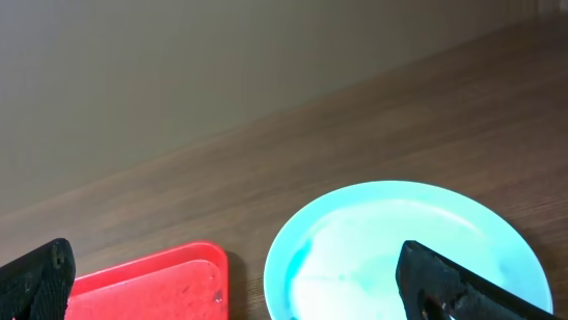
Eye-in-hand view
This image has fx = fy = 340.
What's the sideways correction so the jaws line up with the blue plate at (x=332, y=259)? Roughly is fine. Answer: Right by 8 centimetres.
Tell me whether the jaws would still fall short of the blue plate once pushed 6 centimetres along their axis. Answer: Yes.
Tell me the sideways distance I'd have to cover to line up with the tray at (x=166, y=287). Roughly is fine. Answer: Left by 7 centimetres.
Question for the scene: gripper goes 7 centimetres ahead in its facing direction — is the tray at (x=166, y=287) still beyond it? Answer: Yes.
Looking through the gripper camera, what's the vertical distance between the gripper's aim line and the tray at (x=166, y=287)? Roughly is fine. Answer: Down by 22 centimetres.
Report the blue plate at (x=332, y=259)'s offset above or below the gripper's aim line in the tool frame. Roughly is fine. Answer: Down by 15 centimetres.
